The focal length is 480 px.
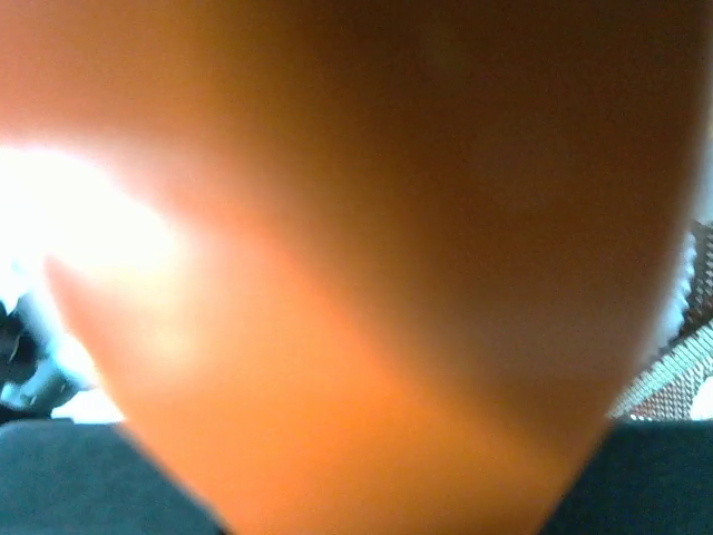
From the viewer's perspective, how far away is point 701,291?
205mm

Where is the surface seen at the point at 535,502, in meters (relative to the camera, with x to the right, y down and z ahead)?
(0.012, 0.015, 0.030)

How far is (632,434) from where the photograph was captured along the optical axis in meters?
0.03

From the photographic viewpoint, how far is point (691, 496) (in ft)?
0.09

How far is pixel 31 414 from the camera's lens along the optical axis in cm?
31.7

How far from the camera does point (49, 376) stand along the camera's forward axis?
30.2 cm

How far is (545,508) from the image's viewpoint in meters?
0.03

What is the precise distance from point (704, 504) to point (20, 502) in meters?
0.04

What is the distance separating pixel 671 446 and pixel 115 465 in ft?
0.12

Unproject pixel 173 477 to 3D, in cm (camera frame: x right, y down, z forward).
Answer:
(-1.2, 1.4, 3.3)

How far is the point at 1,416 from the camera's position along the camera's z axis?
1.003ft

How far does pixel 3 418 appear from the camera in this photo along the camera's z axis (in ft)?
1.01

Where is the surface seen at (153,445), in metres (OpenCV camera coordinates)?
(-0.014, 0.012, 0.034)

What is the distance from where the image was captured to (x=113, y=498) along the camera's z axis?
32mm
